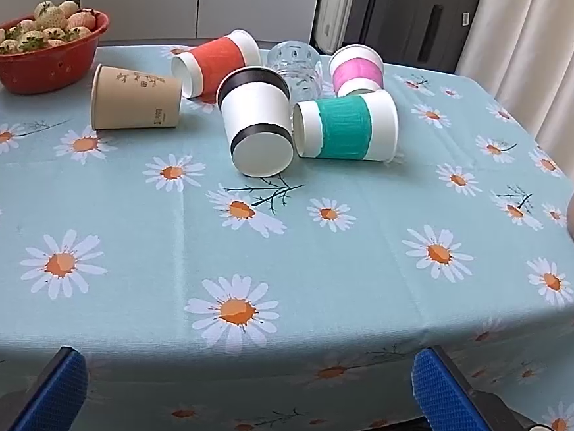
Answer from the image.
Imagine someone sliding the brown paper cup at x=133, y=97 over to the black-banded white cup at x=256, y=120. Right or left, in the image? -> right
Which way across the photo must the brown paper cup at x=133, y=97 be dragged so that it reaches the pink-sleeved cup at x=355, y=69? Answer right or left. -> right
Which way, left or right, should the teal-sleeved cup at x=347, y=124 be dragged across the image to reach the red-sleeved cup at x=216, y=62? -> left
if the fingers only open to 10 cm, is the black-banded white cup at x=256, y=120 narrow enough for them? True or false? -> true
